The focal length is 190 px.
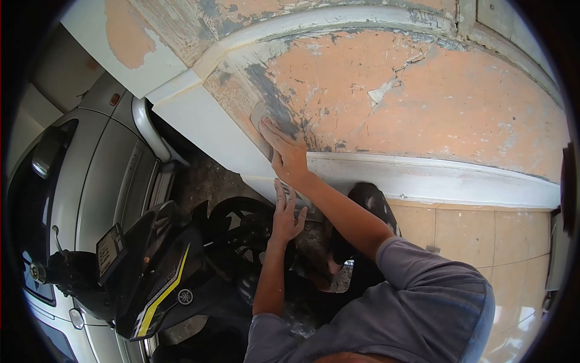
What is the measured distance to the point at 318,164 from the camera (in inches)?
20.26

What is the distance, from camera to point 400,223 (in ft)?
2.142

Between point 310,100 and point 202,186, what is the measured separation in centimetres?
130.1

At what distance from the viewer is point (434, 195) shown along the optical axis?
0.518 meters

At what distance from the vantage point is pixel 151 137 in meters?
0.859

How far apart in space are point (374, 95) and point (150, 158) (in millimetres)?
1172

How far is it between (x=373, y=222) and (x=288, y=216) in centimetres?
21.5

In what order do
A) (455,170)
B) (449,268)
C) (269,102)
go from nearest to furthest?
1. (449,268)
2. (269,102)
3. (455,170)

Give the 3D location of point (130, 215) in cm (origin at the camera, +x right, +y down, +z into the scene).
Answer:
(-86.2, 14.4, 71.7)

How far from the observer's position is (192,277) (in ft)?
1.254

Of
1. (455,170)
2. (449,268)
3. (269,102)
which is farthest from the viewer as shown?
(455,170)

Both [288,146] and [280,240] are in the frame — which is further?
[280,240]

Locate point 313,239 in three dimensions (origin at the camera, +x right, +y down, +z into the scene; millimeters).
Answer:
(122, 278, 994)

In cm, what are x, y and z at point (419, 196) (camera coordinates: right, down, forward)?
(46.0, 2.5, 55.2)

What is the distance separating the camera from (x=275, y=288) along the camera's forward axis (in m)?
0.431

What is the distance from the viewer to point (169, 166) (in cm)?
103.1

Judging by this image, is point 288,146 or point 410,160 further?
point 410,160

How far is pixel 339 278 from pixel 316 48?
0.979 metres

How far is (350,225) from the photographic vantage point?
1.245 ft

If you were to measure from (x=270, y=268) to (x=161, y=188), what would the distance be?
3.175 ft

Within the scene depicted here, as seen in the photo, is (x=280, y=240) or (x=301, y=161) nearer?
(x=301, y=161)

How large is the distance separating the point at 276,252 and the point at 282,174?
0.222m

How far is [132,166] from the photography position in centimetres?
74.1
